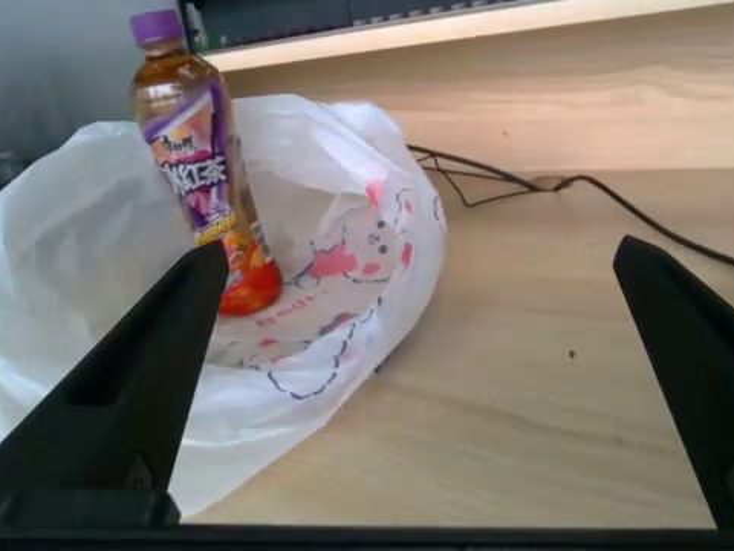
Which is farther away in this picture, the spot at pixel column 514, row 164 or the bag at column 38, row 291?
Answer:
The spot at pixel column 514, row 164 is farther.
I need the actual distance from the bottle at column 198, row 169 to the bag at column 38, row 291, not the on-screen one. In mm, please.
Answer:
About 135 mm apart.
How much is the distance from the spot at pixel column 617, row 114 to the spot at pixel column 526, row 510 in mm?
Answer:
Just about 446 mm.
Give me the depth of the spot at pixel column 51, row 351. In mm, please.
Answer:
The spot at pixel column 51, row 351 sits about 313 mm away.
